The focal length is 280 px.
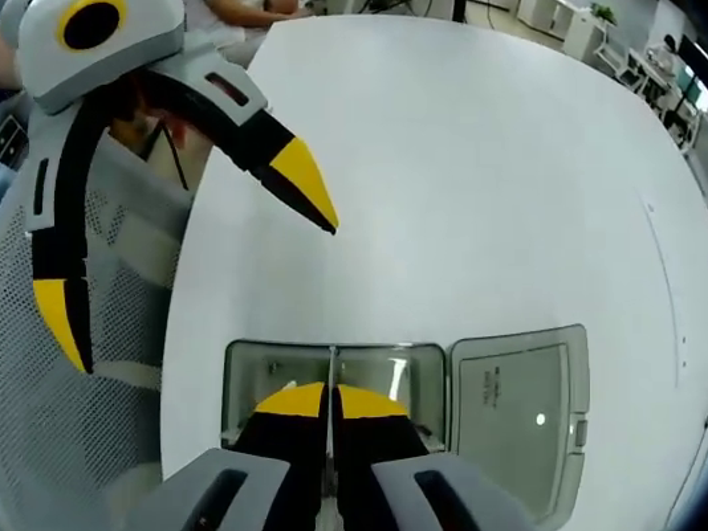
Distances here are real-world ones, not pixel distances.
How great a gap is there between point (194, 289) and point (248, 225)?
6.8cm

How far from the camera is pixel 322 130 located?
0.254 m

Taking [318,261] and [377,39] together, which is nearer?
[318,261]

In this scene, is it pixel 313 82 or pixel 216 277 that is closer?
pixel 216 277

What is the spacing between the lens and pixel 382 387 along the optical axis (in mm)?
163

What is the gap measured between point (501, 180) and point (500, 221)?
4.8 cm

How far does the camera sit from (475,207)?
21.7 centimetres

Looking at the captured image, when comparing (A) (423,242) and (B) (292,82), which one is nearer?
(A) (423,242)

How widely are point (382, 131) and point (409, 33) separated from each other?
0.305 meters

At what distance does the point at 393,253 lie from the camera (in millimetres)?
202

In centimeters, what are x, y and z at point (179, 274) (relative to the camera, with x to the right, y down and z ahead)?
(-14.3, 0.8, 19.9)

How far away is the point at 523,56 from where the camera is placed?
356 millimetres

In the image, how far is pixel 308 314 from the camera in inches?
7.33

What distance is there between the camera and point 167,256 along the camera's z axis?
21.0 centimetres

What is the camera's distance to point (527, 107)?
0.915 feet

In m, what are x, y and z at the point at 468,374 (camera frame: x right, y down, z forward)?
(0.066, 0.062, 0.142)

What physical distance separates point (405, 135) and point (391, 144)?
2.0cm
